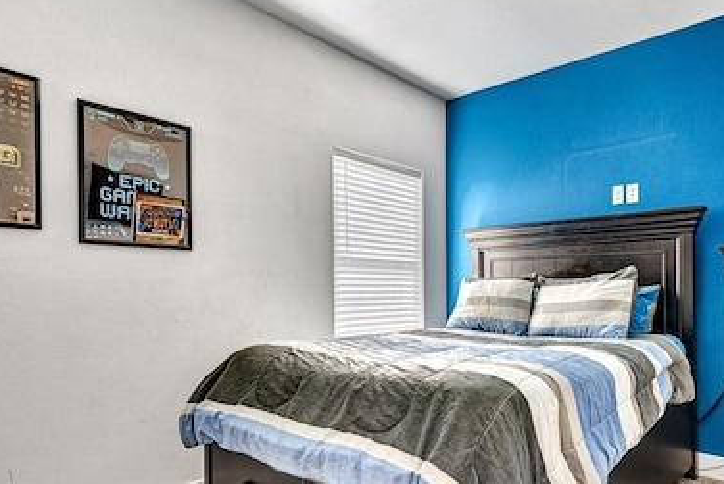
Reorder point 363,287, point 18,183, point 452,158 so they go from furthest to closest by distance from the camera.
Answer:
1. point 452,158
2. point 363,287
3. point 18,183

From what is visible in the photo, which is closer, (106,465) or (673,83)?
(106,465)

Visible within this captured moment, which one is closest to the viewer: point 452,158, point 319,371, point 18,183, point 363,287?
point 319,371

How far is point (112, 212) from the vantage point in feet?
8.33

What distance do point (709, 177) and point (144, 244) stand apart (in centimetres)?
303

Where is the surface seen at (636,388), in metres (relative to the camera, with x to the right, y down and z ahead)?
(1.11, 0.59, 1.84)

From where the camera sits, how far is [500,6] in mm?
2874

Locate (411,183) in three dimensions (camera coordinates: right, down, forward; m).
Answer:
(0.42, -0.44, 4.00)

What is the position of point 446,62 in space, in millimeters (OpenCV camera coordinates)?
(618, -1225, 3615)

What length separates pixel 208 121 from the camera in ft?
9.51

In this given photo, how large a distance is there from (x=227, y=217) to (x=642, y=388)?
2.23 m

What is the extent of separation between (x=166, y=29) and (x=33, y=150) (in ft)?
2.88

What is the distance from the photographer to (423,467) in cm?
129

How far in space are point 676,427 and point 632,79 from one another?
2145mm

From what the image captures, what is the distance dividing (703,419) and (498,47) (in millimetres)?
2616

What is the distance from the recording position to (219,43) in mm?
2978

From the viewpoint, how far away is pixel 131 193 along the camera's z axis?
2603mm

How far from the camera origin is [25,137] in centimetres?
235

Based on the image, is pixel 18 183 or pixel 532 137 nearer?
pixel 18 183

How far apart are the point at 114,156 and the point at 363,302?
1704 mm

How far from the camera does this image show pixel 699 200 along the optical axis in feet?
8.97

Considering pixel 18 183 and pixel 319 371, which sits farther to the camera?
pixel 18 183

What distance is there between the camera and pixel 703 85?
2772mm
